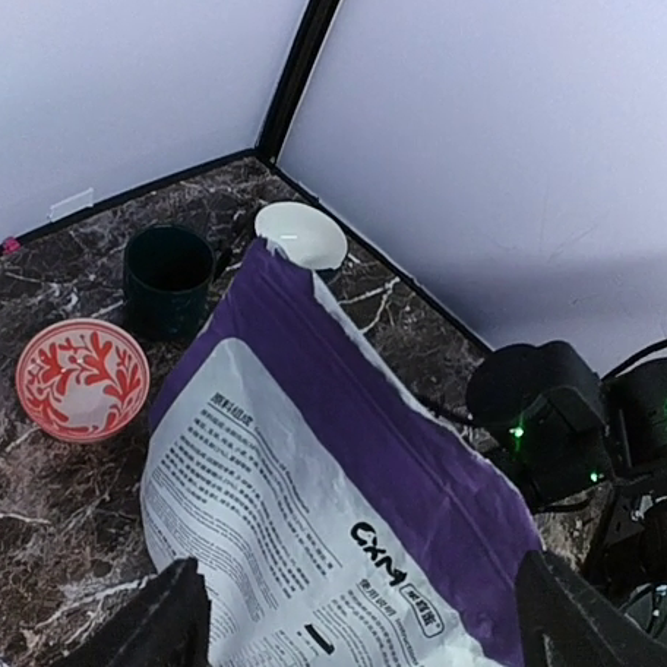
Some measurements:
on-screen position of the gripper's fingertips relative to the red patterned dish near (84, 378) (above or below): below
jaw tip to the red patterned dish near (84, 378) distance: 0.395 m
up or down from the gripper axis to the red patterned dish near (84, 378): down
